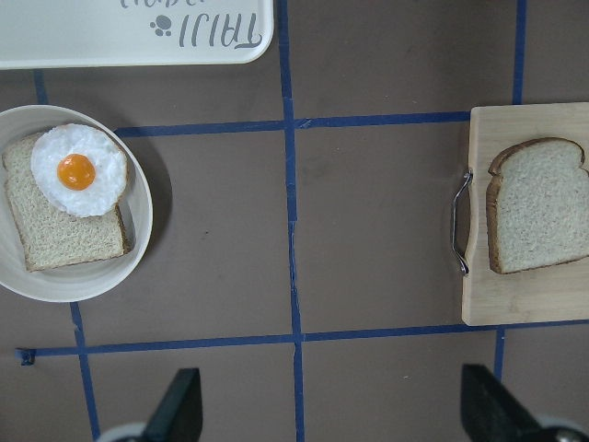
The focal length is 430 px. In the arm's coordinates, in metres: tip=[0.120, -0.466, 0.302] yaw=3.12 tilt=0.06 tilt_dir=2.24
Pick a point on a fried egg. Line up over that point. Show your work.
Fried egg: pixel (78, 166)
Where the gripper would land: (298, 231)
Offset right in the picture ≈ -0.210 m
Offset up in the picture ≈ 0.075 m
Picture right, in the arm's axes = (cos(yaw), sin(yaw)) = (cos(3.12), sin(3.12)) = (-1.000, 0.022)
Picture up, in the arm's axes = (-sin(yaw), cos(yaw)) = (-0.022, -1.000)
Move = offset right × picture right + offset up × picture up = -0.210 × (-1.000, 0.022) + 0.075 × (-0.022, -1.000) = (0.208, -0.080) m
Goal = tip + move = (0.120, -0.466) + (0.208, -0.080) = (0.328, -0.546) m
Length of the move = √(0.208² + (-0.080)²) = 0.223 m
Lined up to begin with (within 0.02 m)? 0.223 ≥ 0.02, so no
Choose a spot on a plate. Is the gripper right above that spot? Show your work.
Plate: pixel (78, 281)
Where the gripper would land: (298, 231)
Offset right in the picture ≈ -0.233 m
Offset up in the picture ≈ -0.045 m
Picture right, in the arm's axes = (cos(yaw), sin(yaw)) = (cos(3.12), sin(3.12)) = (-1.000, 0.022)
Picture up, in the arm's axes = (-sin(yaw), cos(yaw)) = (-0.022, -1.000)
Move = offset right × picture right + offset up × picture up = -0.233 × (-1.000, 0.022) + (-0.045) × (-0.022, -1.000) = (0.234, 0.040) m
Goal = tip + move = (0.120, -0.466) + (0.234, 0.040) = (0.354, -0.426) m
Length of the move = √(0.234² + 0.040²) = 0.237 m
Lined up (within 0.02 m)? 0.237 ≥ 0.02, so no
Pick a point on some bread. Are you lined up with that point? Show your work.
Bread: pixel (538, 188)
Where the gripper would land: (298, 231)
Offset right in the picture ≈ 0.248 m
Offset up in the picture ≈ 0.042 m
Picture right, in the arm's axes = (cos(yaw), sin(yaw)) = (cos(3.12), sin(3.12)) = (-1.000, 0.022)
Picture up, in the arm's axes = (-sin(yaw), cos(yaw)) = (-0.022, -1.000)
Move = offset right × picture right + offset up × picture up = 0.248 × (-1.000, 0.022) + 0.042 × (-0.022, -1.000) = (-0.249, -0.037) m
Goal = tip + move = (0.120, -0.466) + (-0.249, -0.037) = (-0.129, -0.503) m
Length of the move = √((-0.249)² + (-0.037)²) = 0.252 m
Lined up (within 0.02 m)? 0.252 ≥ 0.02, so no
